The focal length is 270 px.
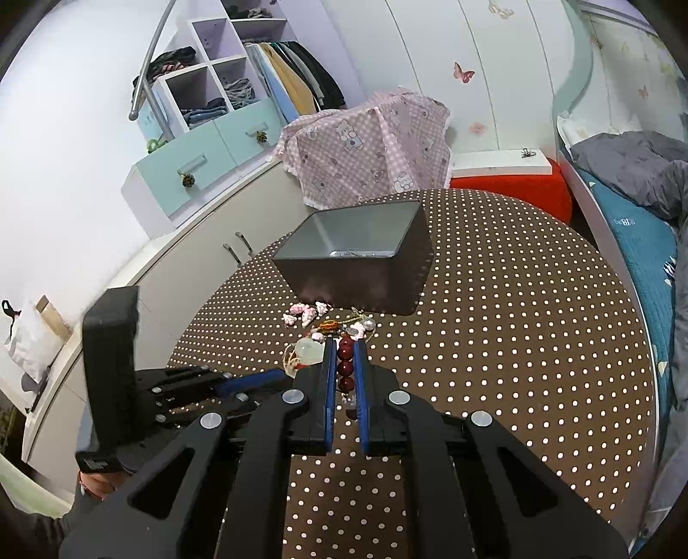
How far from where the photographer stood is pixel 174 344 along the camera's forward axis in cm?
70.6

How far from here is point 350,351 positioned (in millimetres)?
116

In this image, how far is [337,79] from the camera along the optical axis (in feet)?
4.131

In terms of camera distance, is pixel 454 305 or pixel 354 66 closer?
pixel 454 305

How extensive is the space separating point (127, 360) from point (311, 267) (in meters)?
0.184

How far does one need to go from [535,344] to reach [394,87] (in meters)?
1.607

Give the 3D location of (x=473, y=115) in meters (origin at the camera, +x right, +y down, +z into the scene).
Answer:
(0.742, -0.937, 1.162)

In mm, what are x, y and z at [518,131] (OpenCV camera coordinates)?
(994, -843, 1081)

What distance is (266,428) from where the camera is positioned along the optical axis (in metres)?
0.060

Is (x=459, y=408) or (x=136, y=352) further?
(x=136, y=352)

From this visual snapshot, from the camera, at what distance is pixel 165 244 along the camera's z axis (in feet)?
2.257

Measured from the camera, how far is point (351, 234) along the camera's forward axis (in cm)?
32.4

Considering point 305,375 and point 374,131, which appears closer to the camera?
point 305,375

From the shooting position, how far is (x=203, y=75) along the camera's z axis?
78.2 cm

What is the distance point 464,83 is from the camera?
3.449 feet

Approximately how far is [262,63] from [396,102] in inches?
27.51

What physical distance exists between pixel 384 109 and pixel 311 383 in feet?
3.273

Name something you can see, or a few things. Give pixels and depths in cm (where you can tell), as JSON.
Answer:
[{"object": "dark red bead bracelet", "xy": [346, 359]}, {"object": "bed", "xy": [636, 224]}, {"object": "white cabinet", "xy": [180, 267], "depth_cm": 72.7}, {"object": "red stool", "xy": [516, 189], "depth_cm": 103.8}, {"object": "box", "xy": [356, 254]}]
